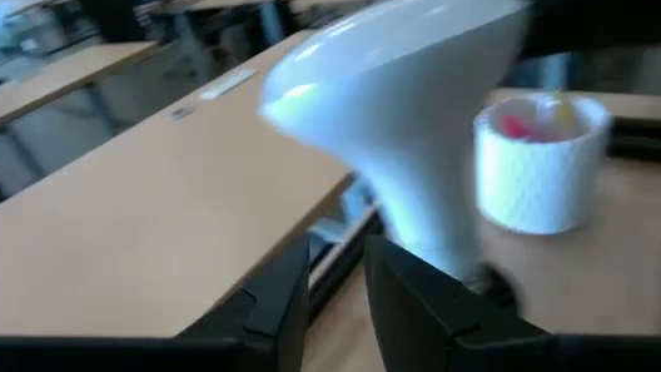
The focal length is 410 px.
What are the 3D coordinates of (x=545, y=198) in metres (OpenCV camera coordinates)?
(0.222, 0.013, 0.433)

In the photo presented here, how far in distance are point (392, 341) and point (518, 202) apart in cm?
41.1

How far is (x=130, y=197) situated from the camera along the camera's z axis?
2.565 ft

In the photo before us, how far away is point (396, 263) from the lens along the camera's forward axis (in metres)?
0.09

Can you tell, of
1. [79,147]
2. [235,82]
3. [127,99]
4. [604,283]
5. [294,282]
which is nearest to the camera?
[294,282]

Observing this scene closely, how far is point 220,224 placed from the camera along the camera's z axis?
0.65 m

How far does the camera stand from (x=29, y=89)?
1909 mm

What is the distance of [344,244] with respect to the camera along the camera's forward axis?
503mm

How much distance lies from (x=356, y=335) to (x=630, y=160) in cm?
41.8

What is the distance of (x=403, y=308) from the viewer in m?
0.08

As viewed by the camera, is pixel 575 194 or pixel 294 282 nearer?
pixel 294 282

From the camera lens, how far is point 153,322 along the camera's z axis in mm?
506

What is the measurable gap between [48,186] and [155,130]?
0.29 meters

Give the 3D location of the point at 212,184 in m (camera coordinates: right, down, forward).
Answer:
(-0.226, -0.002, 0.757)

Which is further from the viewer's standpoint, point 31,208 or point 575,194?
point 31,208

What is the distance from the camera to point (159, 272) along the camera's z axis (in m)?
0.58

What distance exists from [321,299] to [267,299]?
39.5cm

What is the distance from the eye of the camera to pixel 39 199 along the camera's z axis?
862mm

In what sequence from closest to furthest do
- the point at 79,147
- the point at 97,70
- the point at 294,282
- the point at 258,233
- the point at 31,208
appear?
the point at 294,282 < the point at 258,233 < the point at 31,208 < the point at 97,70 < the point at 79,147

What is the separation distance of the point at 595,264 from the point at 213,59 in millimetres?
3522

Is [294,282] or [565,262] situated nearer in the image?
[294,282]

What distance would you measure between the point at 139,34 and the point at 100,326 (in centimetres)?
348.2

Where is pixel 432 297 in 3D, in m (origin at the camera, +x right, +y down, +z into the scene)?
(0.017, 0.019, 0.071)
